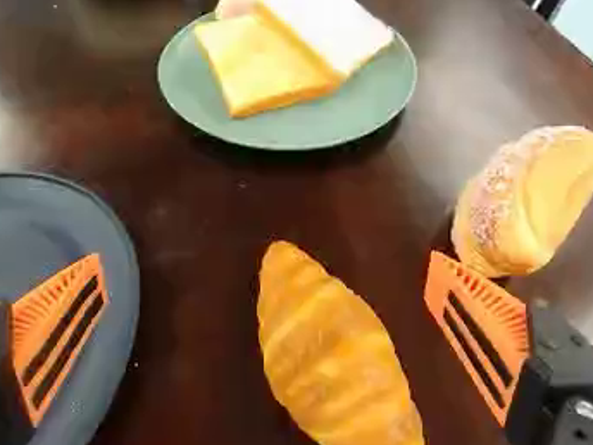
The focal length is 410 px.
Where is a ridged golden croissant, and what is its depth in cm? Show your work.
Location: (337, 376)
Endpoints: (276, 397), (393, 350)
Span in pixels = sqrt((393 - 276)**2 + (397 - 350)**2) = 126 px
Physical span ~ 6.3 cm
Depth = focal length * physical span / span in pixels = 410 * 6.3 / 126 = 20.5 cm
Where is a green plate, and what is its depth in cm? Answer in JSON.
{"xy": [378, 92], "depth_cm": 38.9}
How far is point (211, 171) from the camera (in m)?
0.34
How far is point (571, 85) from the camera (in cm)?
40.4
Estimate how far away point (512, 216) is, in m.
0.24
